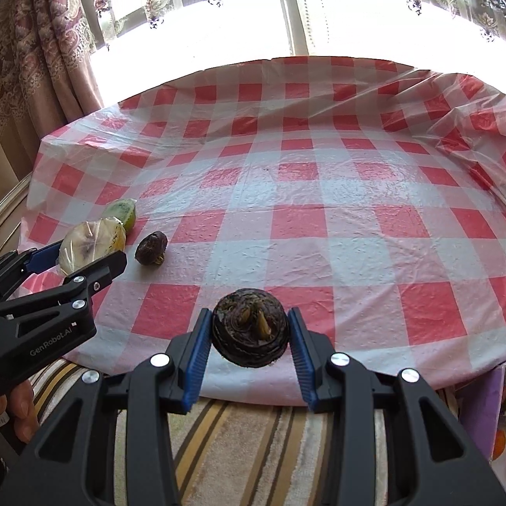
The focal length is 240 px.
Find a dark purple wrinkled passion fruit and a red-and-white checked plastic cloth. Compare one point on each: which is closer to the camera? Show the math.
Dark purple wrinkled passion fruit: at (251, 325), depth: about 10.3 cm
Red-and-white checked plastic cloth: at (369, 192), depth: about 25.9 cm
Depths: 10.3 < 25.9
Closer: dark purple wrinkled passion fruit
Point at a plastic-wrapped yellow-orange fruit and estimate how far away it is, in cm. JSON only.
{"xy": [88, 241], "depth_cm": 15.6}
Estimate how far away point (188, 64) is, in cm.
50.3
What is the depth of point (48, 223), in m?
0.330
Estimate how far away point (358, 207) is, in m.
0.243
